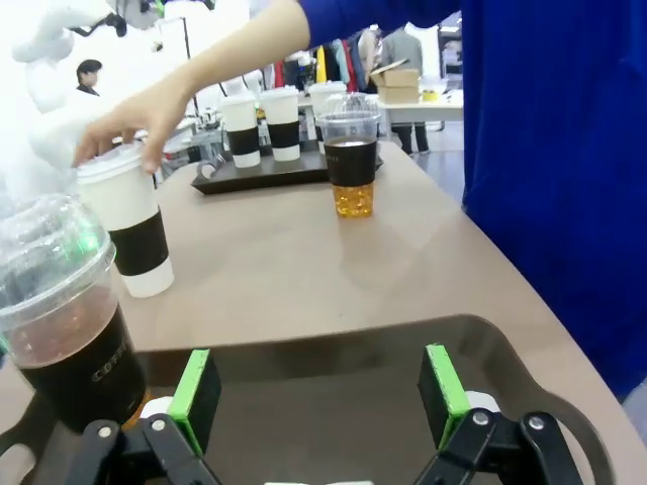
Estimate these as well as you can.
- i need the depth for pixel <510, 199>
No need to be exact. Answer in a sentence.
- It's about 420 mm away.
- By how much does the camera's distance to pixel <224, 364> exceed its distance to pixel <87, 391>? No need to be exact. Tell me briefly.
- Estimated 120 mm.
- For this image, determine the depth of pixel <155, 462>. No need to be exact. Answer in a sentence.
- That's 84 mm.
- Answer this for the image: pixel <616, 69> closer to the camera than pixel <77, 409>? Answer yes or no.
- No
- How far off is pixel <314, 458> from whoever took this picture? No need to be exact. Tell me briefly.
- 210 mm, roughly.
